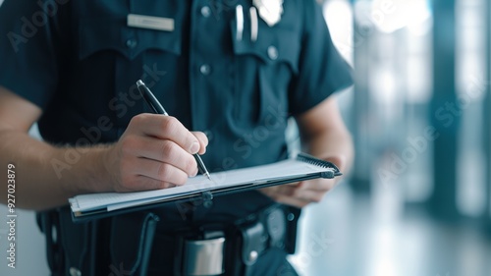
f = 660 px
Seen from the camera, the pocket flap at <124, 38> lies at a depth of 87.9 centimeters.
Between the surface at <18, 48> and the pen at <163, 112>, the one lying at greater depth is the surface at <18, 48>.
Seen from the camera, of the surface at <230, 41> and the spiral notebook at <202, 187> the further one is the surface at <230, 41>.
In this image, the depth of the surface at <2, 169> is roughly 82.5 centimeters.
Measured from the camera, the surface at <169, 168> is 70.1 centimeters away.
